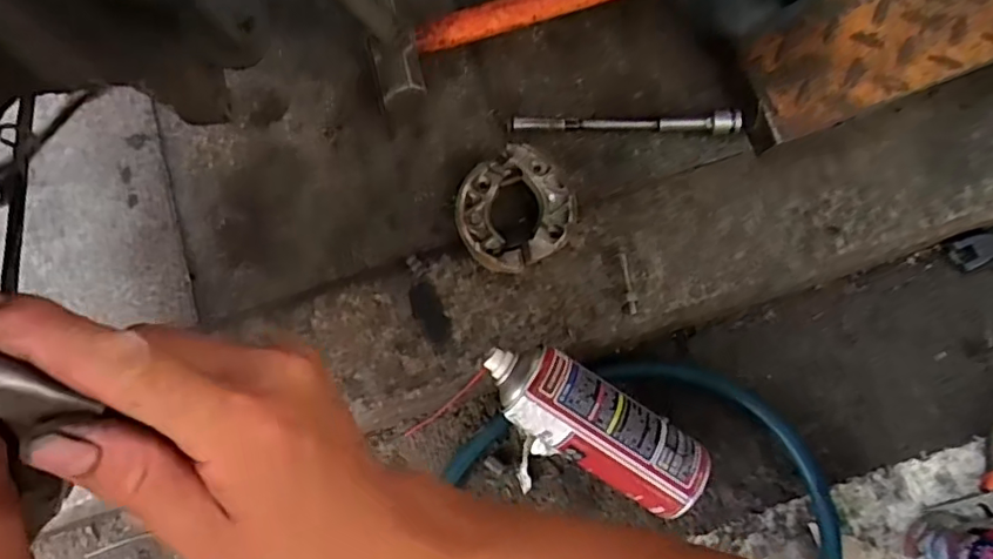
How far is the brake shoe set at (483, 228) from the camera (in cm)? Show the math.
Edges: (462, 240), (562, 175)
Physical size ≈ 10.2 cm
Apparent size = √((562 − 462)² + (240 − 175)²) = 119 px
Focal length ≈ 660 px
Distance = focal length × physical size ÷ apparent size = 660 × 10.2 ÷ 119 = 56.6 cm
